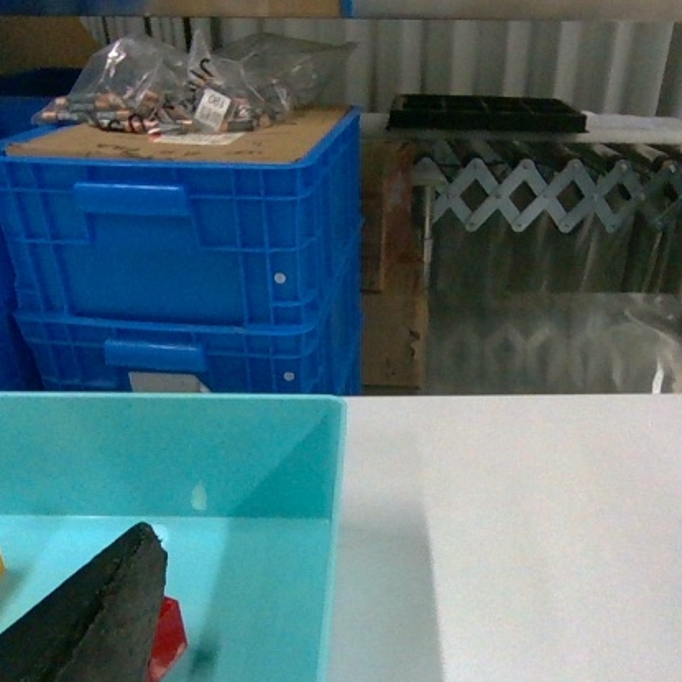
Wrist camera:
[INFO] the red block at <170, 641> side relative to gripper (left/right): left
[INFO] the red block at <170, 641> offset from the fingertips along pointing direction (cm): 16.5
